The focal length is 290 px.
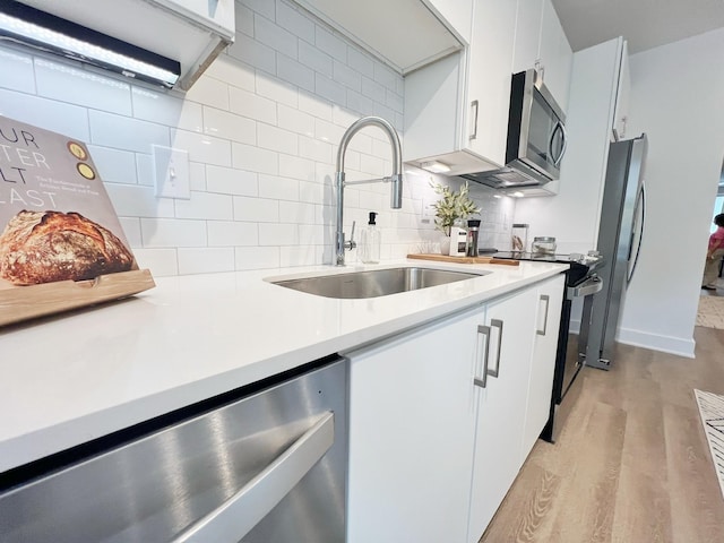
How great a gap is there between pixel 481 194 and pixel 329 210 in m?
1.38

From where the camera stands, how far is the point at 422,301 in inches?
23.5

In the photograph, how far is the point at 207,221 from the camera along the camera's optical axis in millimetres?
881

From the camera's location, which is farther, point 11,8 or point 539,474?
point 539,474

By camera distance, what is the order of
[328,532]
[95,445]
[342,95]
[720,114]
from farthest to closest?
[720,114]
[342,95]
[328,532]
[95,445]

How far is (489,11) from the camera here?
1262 mm

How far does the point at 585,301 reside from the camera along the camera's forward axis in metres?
2.03

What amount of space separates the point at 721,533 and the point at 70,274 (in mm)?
1984

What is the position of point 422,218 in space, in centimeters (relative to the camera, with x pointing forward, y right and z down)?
(164, 34, -29)

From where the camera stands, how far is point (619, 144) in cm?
219

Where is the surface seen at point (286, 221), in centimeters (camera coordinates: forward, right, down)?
(107, -27, -18)

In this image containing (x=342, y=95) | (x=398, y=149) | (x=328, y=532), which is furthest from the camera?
(x=342, y=95)

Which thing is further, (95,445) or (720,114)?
(720,114)

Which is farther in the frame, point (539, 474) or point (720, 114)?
point (720, 114)

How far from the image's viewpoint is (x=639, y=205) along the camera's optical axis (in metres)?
2.33

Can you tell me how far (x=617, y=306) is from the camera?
2.32m

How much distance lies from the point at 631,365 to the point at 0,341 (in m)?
3.34

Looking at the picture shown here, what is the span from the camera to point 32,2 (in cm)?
53

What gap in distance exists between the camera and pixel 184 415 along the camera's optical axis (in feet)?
0.94

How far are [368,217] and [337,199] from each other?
25cm

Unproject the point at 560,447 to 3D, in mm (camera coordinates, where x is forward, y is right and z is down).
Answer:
(1433, 964, 854)

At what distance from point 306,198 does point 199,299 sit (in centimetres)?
64

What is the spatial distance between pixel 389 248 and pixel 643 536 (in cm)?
139
